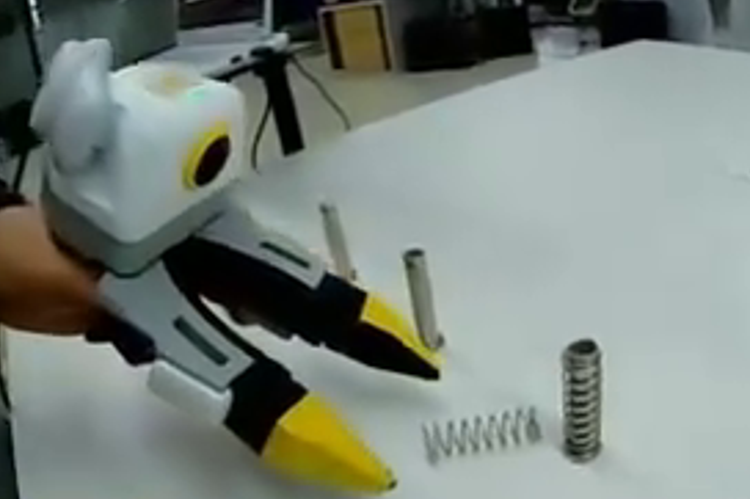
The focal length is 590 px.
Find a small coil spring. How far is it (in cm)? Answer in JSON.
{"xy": [517, 425], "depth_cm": 26.0}
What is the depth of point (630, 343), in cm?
29.7
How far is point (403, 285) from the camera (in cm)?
39.0
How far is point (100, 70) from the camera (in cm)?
17.4
